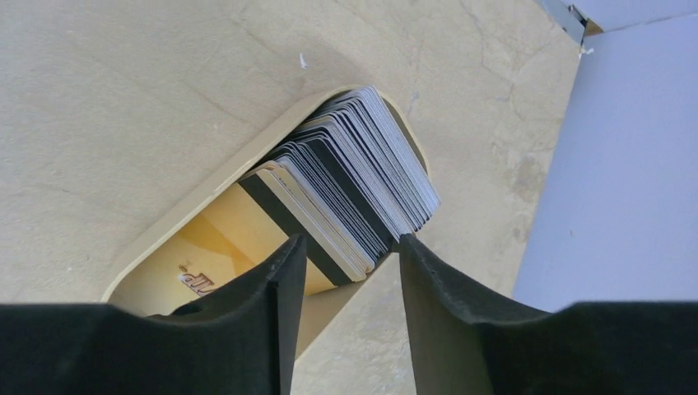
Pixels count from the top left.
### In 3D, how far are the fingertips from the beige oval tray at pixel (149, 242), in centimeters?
11.0cm

